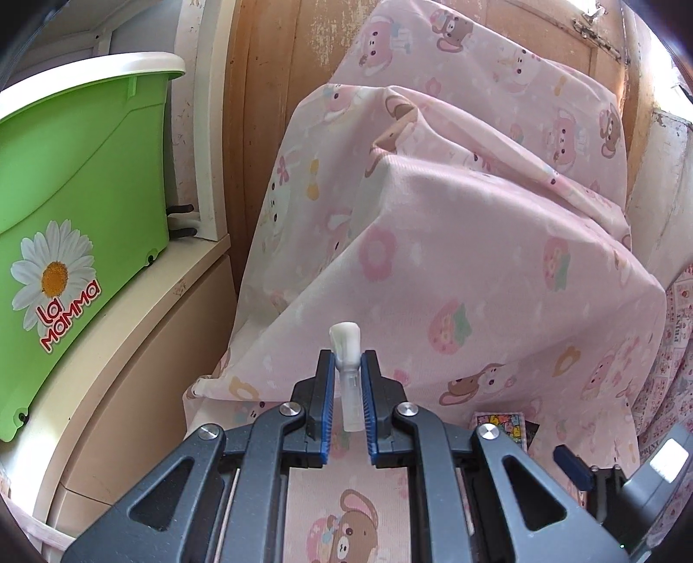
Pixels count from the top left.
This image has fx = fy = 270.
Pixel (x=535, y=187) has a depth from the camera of 18 cm.
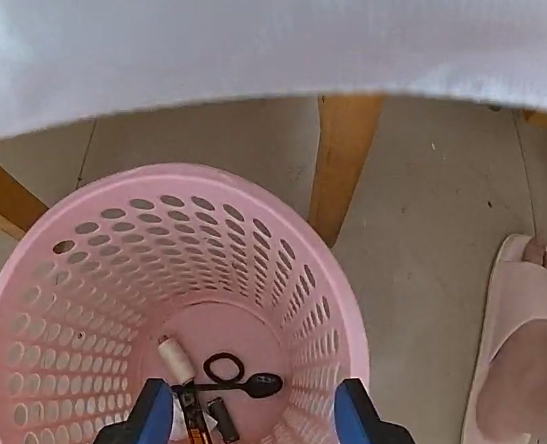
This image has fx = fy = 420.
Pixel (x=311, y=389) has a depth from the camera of 29 cm.
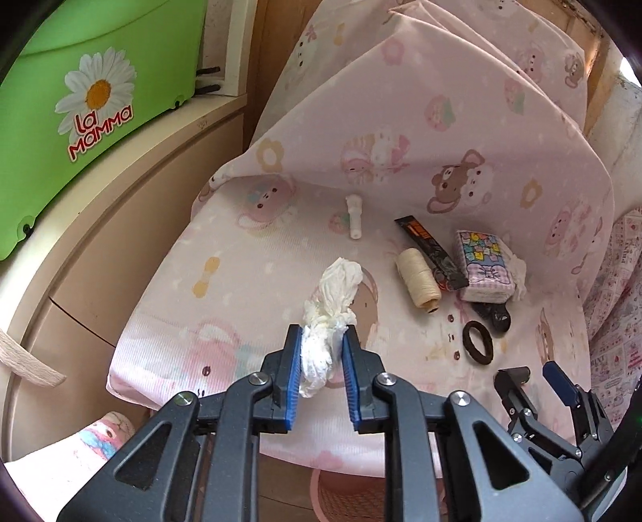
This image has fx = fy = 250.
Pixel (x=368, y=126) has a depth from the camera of 17 cm.
